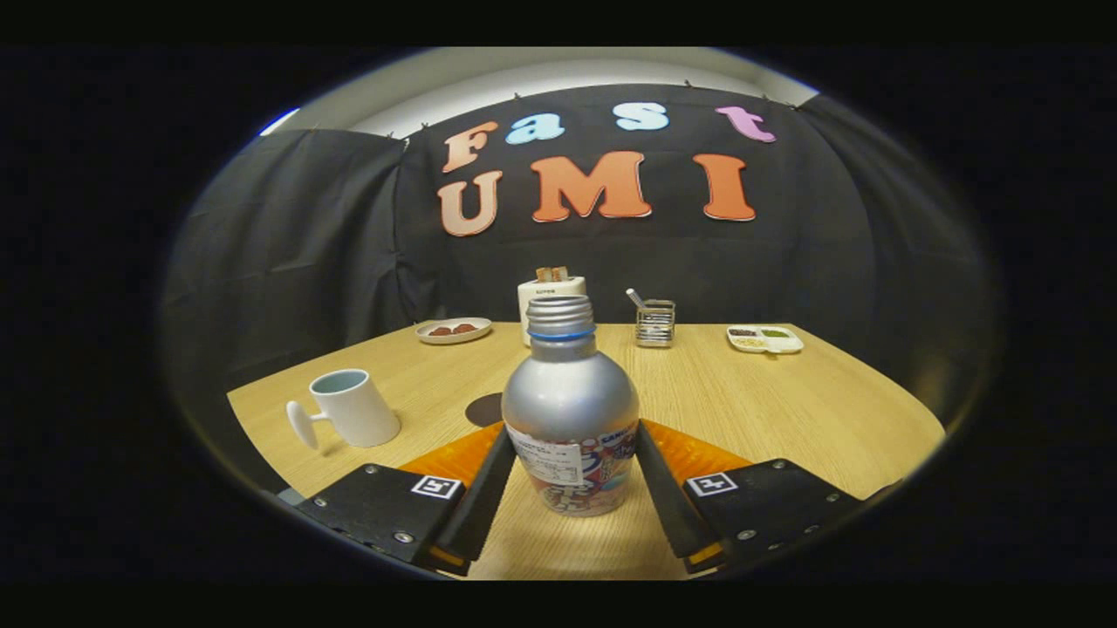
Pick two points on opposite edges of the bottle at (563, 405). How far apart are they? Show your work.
Actual size ~ 6.0 cm
Edges: (502, 405), (638, 405)
Apparent size = 638 - 502 = 136 px
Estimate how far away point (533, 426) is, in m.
0.111
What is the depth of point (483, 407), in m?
0.332
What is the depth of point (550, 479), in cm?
12.2
